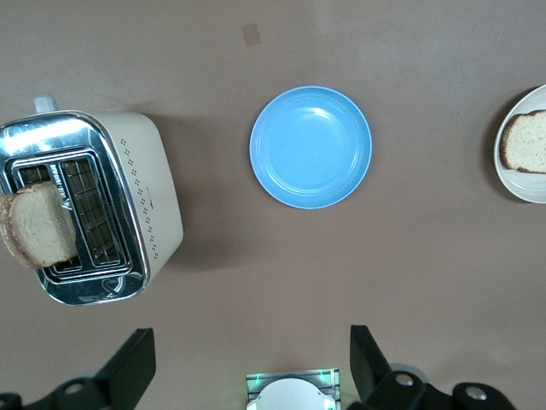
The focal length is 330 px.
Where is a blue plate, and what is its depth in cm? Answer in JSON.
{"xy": [311, 137], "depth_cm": 54.4}
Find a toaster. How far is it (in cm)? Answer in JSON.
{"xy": [103, 158], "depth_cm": 38.7}
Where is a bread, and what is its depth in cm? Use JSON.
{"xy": [37, 226], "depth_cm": 38.8}
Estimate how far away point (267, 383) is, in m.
0.694
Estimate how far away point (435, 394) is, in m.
0.104
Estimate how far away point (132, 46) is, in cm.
51.9
